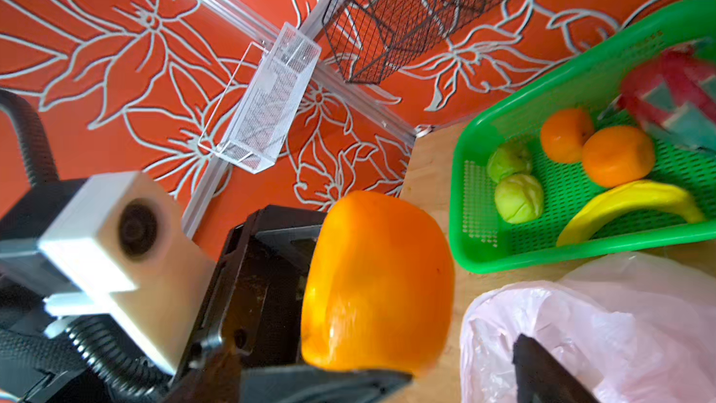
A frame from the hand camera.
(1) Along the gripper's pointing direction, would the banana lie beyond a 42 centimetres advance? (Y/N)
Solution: N
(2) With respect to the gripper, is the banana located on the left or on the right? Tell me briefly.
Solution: Right, no doubt.
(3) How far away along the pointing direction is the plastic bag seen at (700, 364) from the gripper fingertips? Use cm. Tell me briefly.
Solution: About 9.2 centimetres along the axis.
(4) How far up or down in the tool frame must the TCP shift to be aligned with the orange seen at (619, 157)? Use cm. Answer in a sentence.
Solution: Move 7.7 centimetres down.
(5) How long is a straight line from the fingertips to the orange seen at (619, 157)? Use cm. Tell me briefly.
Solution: Roughly 42.3 centimetres.
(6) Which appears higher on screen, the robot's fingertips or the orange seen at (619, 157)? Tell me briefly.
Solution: In the picture, the orange seen at (619, 157) appears higher than the robot's fingertips.
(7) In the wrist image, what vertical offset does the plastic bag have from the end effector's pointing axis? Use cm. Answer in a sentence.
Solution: Offset is 14.5 centimetres down.
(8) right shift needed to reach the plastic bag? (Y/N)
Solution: Y
